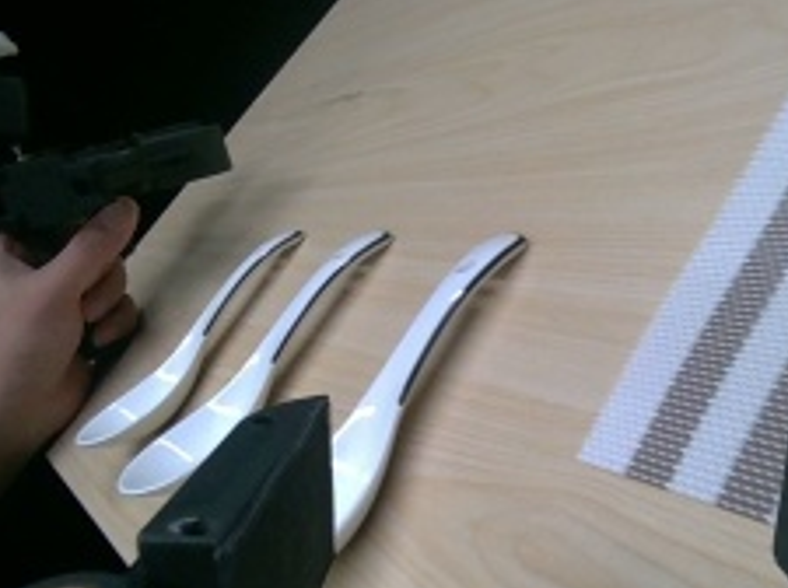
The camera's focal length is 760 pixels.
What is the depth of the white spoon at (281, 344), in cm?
27.2
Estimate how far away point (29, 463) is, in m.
0.403
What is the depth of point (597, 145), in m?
0.244
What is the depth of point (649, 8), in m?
0.276
